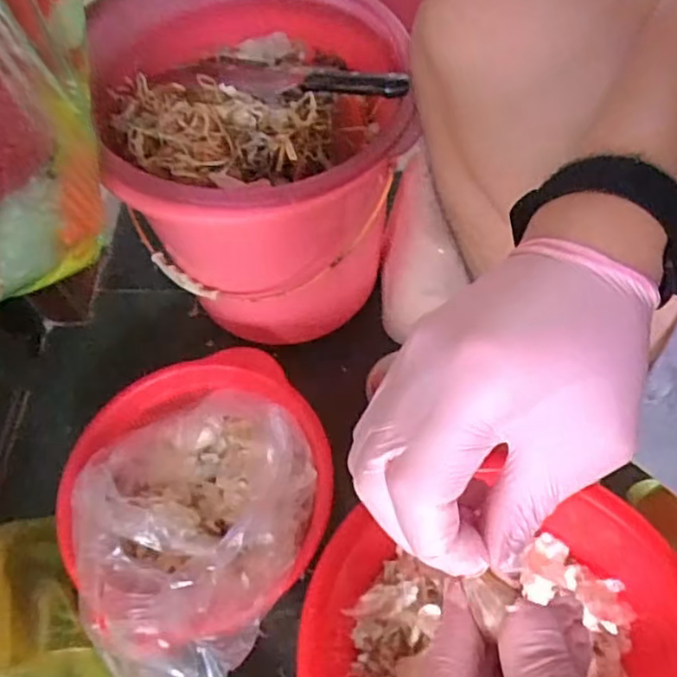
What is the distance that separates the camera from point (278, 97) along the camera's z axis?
0.633 metres

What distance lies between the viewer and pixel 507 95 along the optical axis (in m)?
0.389

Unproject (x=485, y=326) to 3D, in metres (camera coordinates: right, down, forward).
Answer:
(0.048, -0.004, 0.215)

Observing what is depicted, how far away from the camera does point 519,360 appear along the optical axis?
0.206 meters

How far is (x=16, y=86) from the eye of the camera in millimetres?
368

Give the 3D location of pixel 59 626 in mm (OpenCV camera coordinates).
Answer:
(-265, 273, 642)

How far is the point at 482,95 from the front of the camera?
1.300ft

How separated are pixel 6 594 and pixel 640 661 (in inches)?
23.04

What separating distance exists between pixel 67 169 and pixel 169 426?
38.7cm

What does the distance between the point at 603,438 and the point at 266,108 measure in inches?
18.84

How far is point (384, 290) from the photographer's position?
2.726 feet

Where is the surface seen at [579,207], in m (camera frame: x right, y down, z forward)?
(0.095, -0.052, 0.255)

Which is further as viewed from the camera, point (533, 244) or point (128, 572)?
point (128, 572)

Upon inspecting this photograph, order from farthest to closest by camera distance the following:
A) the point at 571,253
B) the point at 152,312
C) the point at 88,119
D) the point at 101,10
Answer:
the point at 152,312 → the point at 101,10 → the point at 88,119 → the point at 571,253

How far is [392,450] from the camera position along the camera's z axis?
211 mm

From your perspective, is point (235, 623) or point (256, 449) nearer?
point (235, 623)

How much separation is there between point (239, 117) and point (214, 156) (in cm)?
4.5

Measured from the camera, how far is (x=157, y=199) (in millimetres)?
553

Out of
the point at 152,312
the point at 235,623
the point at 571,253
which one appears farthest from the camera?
the point at 152,312

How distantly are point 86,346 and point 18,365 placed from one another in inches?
3.34

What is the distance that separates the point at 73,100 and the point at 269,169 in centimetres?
21.9

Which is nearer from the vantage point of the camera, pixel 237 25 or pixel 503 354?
pixel 503 354

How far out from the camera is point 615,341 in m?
0.221
